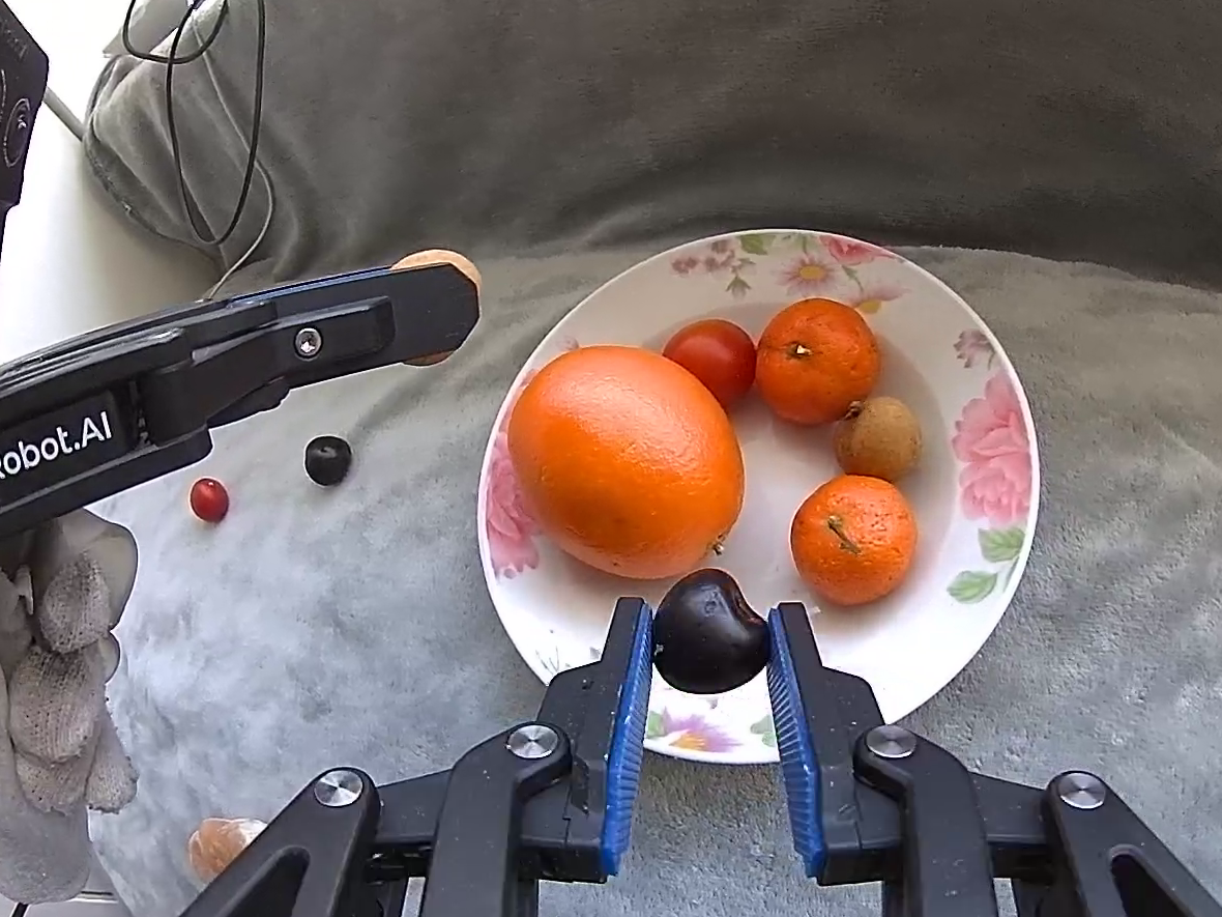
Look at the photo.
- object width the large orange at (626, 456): 73 millimeters
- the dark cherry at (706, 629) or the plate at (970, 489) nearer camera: the dark cherry
